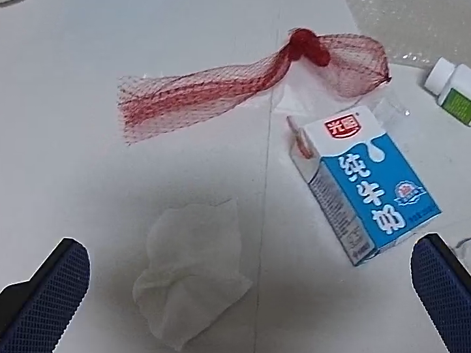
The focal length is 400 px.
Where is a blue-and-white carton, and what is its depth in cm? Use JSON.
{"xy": [373, 199], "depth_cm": 26.9}
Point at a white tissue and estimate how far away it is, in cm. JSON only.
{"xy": [192, 281], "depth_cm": 26.5}
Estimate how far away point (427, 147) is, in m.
0.351
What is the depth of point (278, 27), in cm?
42.6
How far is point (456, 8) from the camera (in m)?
0.497
